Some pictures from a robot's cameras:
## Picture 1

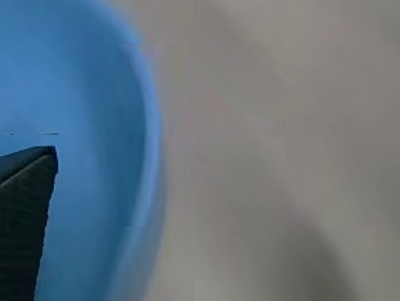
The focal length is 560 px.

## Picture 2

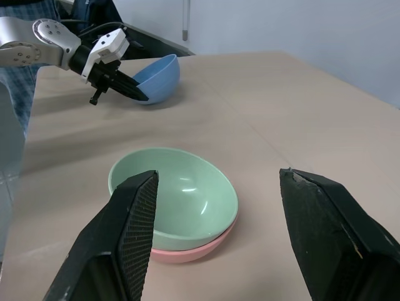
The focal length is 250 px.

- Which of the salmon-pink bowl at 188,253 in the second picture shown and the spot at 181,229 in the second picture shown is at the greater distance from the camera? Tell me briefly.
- the spot at 181,229 in the second picture shown
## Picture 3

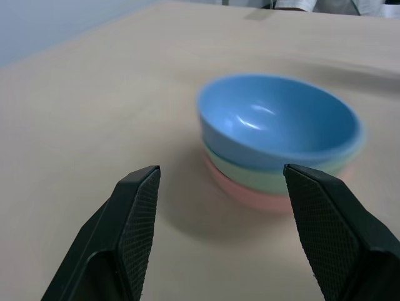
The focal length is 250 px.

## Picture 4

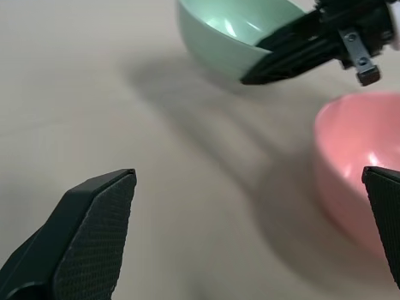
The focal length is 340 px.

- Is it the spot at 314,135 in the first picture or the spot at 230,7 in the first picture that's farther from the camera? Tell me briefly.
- The spot at 230,7 in the first picture, I'd say.
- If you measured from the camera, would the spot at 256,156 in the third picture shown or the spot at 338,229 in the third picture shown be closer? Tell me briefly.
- The spot at 338,229 in the third picture shown, I think.
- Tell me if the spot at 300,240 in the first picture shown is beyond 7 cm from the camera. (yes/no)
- yes
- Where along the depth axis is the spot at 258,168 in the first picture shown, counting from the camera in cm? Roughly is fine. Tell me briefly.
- The spot at 258,168 in the first picture shown sits about 17 cm away.
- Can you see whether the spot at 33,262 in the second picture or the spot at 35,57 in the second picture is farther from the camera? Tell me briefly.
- The spot at 35,57 in the second picture is more distant.
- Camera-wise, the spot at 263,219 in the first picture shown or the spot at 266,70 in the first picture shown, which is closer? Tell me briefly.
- The spot at 263,219 in the first picture shown is closer.
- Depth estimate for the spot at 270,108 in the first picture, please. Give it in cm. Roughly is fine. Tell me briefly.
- 18 cm or so.
